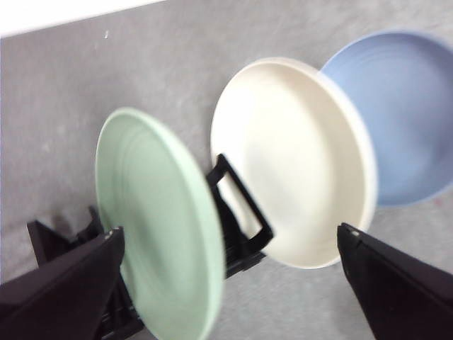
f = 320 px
The remaining forward travel before the fingers are even with the green plate at (159, 226) is 0.131 meters.
Compared with the fingertips, the green plate at (159, 226) sits off to the side by 0.063 meters to the left.
